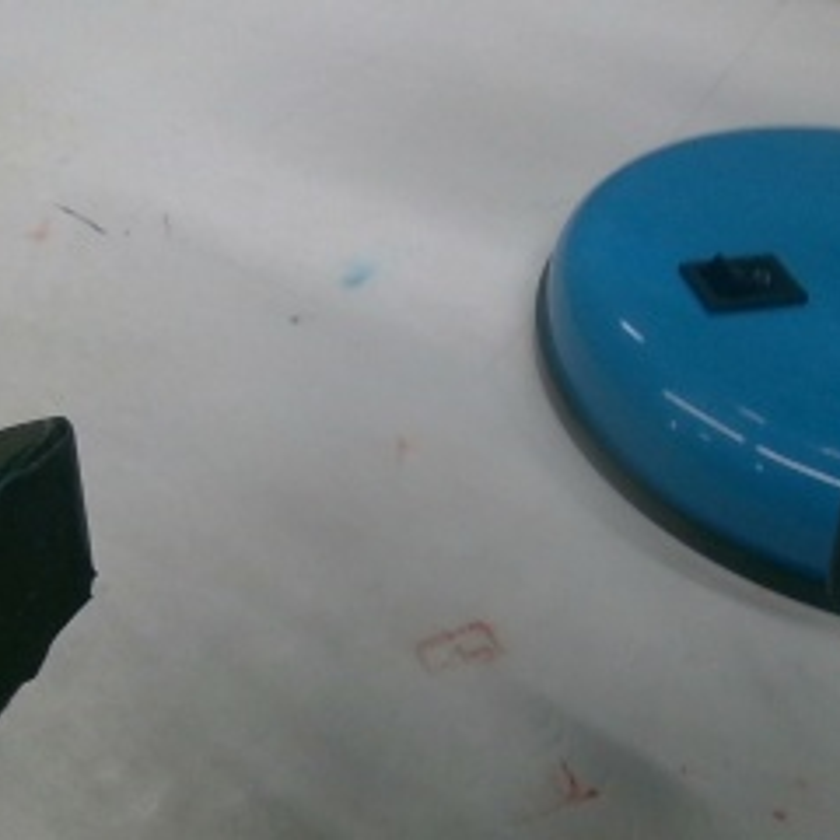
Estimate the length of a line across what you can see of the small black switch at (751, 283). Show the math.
True span ≈ 2.1 cm
Endpoints: (687, 283), (796, 283)
Apparent span = 796 − 687 = 109 px
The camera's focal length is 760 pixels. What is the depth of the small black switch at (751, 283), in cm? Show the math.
Depth = focal length × true span ÷ apparent span = 760 × 2.1 ÷ 109 = 14.6 cm
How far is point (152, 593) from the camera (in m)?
0.139
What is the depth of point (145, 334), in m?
0.188
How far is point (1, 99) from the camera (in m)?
0.280
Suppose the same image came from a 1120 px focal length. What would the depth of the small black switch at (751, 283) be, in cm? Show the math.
Depth = focal length × true span ÷ apparent span = 1120 × 2.1 ÷ 109 = 21.6 cm
